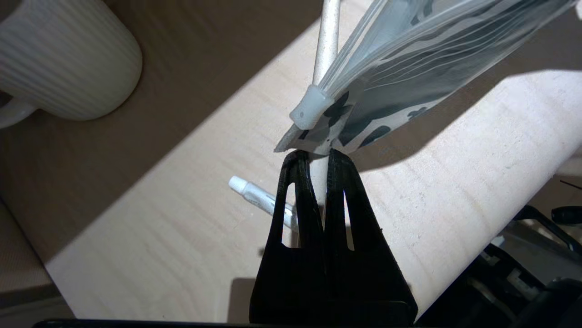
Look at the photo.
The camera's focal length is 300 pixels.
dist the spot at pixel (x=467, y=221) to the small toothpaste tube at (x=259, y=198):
139 mm.
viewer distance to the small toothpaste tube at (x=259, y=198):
200 mm.
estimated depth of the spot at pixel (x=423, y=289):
189 mm.
